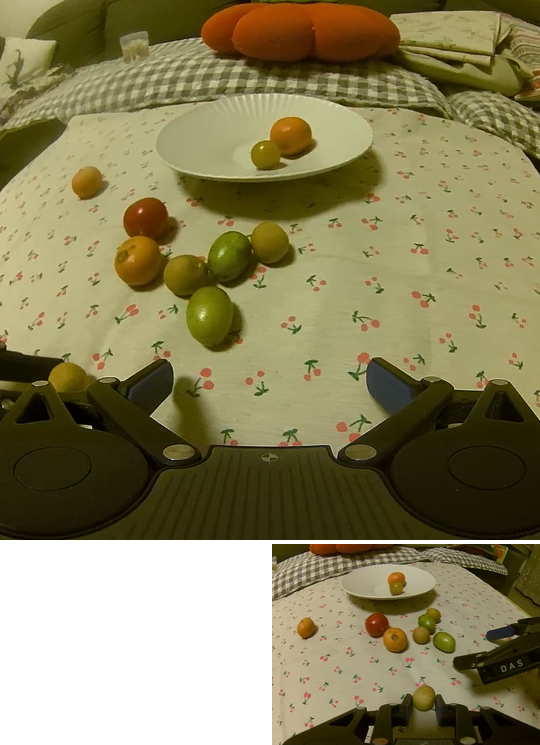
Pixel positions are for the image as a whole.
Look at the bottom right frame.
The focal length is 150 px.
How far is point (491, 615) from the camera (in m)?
0.322
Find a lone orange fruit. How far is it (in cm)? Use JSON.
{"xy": [306, 627], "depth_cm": 18.7}
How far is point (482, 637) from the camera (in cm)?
25.9
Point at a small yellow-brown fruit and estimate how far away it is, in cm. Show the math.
Location: (424, 697)
Edge pixels: (424, 685), (424, 711)
Size in the image = 711 − 685 = 26 px
Physical size ≈ 2.8 cm
Depth = focal length × physical size ÷ size in the image = 150 × 2.8 ÷ 26 = 16.2 cm
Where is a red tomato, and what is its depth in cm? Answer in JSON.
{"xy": [376, 624], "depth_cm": 20.6}
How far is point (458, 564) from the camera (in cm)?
54.4
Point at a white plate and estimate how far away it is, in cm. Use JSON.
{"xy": [362, 581], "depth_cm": 29.4}
